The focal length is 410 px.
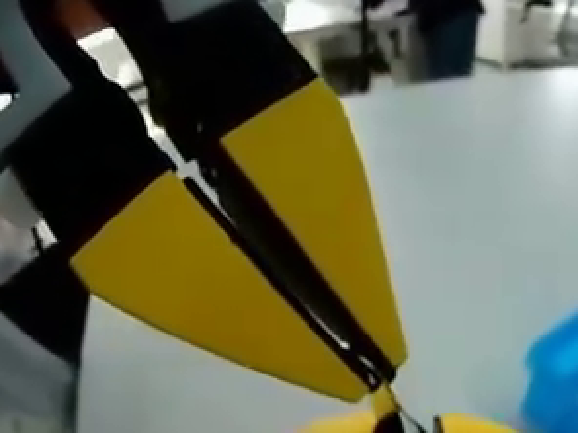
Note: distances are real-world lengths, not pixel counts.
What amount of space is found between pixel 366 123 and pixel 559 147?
287 millimetres

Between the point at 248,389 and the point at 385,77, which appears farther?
the point at 385,77

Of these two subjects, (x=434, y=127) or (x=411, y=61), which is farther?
(x=411, y=61)

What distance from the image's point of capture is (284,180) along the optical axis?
6.4cm

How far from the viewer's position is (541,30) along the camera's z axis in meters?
2.502

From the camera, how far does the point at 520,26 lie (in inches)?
106.75

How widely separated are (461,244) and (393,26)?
2018mm

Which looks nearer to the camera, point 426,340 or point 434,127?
point 426,340

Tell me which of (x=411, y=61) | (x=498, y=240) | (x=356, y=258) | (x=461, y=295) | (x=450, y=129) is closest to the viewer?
(x=356, y=258)

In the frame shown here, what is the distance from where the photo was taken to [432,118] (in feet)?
1.958

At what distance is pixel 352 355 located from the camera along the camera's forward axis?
6.7 centimetres

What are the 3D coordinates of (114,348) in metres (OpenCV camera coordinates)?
(-0.149, 0.104, 0.306)

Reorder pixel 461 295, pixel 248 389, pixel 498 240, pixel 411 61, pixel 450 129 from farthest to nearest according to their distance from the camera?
pixel 411 61 → pixel 450 129 → pixel 498 240 → pixel 461 295 → pixel 248 389

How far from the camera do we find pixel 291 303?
6.4cm

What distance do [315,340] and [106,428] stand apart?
0.258 m

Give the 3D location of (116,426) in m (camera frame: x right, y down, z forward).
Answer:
(-0.129, 0.139, 0.242)

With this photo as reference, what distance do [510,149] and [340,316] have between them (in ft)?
1.634

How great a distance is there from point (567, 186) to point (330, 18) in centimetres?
199.8

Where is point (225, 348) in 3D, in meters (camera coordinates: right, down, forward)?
(-0.010, 0.020, 0.061)

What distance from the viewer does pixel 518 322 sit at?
0.818ft

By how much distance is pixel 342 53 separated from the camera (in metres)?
2.271

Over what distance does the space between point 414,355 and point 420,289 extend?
65mm

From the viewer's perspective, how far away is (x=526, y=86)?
691mm
